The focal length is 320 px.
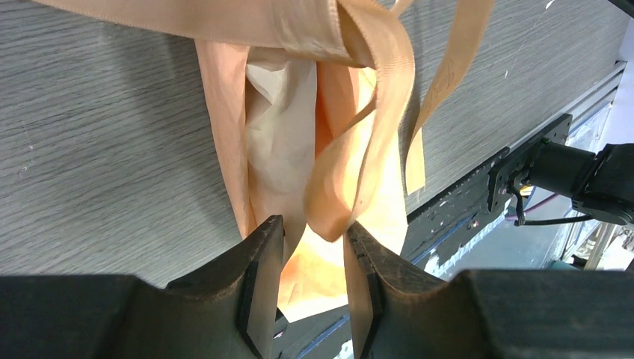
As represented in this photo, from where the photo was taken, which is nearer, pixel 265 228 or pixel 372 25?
pixel 372 25

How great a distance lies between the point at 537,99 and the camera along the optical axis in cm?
40.1

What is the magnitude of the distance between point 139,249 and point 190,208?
0.034 meters

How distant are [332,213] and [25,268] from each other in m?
0.142

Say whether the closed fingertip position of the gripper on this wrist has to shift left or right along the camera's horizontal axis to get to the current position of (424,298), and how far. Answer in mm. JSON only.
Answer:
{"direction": "right", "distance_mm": 18}

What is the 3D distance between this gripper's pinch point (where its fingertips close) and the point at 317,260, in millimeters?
45

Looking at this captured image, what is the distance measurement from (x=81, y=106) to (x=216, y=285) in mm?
115

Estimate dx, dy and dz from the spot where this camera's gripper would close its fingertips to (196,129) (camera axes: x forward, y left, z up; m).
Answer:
(0.017, 0.059, 0.045)

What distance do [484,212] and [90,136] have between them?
0.435m

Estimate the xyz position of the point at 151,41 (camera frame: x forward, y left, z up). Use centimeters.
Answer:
(14.1, 7.3, 6.1)

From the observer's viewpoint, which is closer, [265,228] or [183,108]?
[265,228]

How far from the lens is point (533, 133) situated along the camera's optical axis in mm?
436

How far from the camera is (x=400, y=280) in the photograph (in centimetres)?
7.2

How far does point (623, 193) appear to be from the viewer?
0.345 m

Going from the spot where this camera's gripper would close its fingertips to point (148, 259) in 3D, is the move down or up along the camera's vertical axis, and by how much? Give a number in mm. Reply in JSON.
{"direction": "down", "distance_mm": 26}

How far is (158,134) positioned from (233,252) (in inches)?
3.59

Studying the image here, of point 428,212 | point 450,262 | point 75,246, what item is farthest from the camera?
point 450,262

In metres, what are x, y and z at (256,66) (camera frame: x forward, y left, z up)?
(0.109, 0.021, 0.038)

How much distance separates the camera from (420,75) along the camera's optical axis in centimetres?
25.4

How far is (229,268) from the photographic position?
83 millimetres

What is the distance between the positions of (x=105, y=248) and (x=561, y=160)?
1.593ft

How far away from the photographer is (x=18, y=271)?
0.143 metres

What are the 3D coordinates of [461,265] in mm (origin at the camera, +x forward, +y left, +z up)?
(449, -202, -119)

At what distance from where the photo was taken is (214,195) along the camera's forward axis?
0.187 metres

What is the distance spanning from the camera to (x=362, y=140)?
12.3 cm

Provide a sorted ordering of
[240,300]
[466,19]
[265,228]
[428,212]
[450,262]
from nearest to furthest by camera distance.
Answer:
1. [240,300]
2. [265,228]
3. [466,19]
4. [428,212]
5. [450,262]

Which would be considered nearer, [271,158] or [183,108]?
[271,158]
